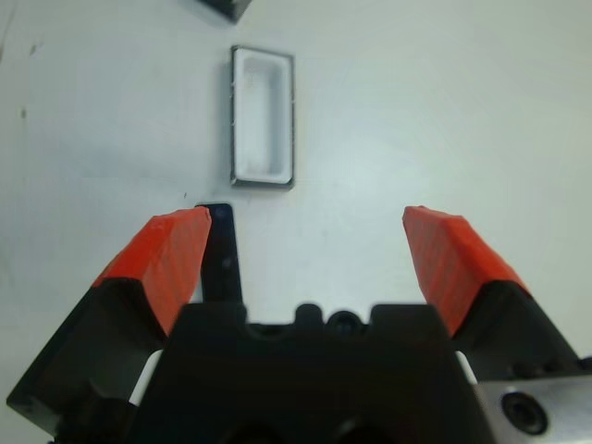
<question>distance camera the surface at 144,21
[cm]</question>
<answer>19.9 centimetres</answer>
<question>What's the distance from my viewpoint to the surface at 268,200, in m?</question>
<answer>0.221 metres</answer>
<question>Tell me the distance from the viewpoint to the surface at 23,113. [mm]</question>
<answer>176 millimetres</answer>
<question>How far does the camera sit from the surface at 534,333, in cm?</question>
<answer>6.2 centimetres</answer>
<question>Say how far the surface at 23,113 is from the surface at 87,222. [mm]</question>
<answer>82 millimetres</answer>
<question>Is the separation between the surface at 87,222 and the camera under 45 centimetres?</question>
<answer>Yes</answer>
